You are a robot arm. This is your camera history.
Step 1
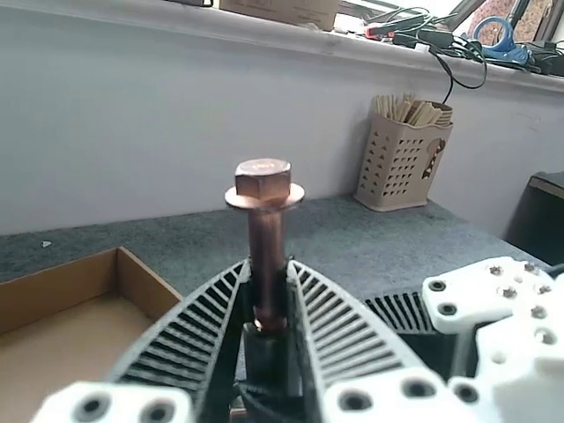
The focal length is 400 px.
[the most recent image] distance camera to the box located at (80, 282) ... 37.1 centimetres
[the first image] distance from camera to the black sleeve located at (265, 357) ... 12.4 centimetres
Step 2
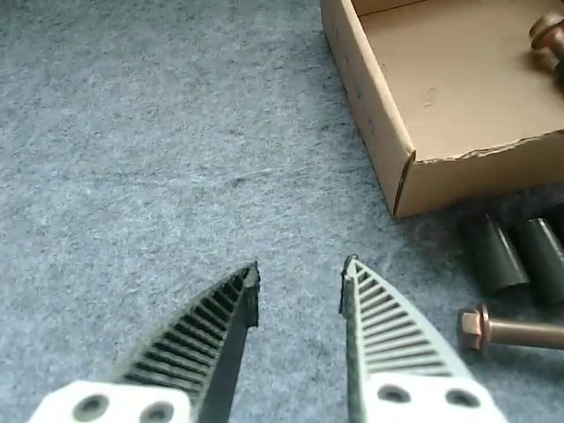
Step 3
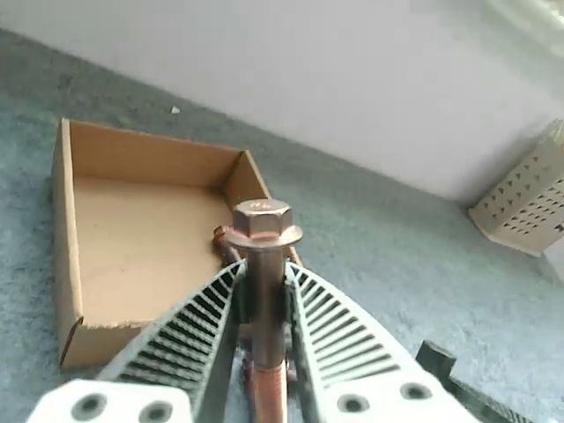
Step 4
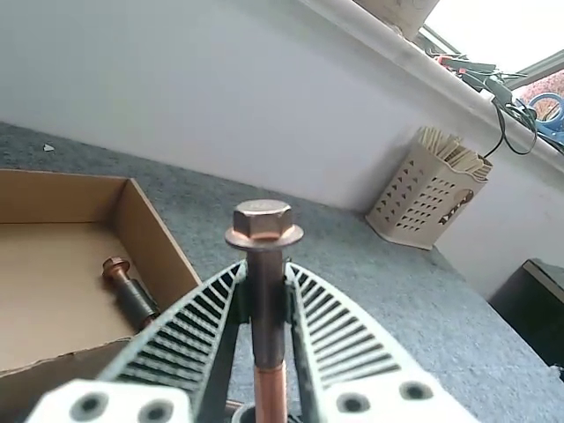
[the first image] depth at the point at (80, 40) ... 40.8 centimetres
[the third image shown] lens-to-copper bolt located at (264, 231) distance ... 10.6 centimetres
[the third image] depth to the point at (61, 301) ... 22.5 centimetres
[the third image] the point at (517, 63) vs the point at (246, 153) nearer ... the point at (246, 153)
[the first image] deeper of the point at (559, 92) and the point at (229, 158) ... the point at (559, 92)
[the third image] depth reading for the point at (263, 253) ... 10.8 centimetres
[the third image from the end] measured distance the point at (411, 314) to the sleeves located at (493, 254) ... 8.8 centimetres
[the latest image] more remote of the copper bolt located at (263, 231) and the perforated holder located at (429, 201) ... the perforated holder
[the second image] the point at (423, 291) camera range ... 17.6 centimetres
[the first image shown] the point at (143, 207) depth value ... 53.2 centimetres
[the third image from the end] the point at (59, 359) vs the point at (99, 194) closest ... the point at (59, 359)
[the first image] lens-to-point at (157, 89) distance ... 47.2 centimetres
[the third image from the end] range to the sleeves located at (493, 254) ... 16.6 centimetres
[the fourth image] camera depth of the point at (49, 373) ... 19.9 centimetres
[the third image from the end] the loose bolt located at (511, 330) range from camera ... 15.2 centimetres
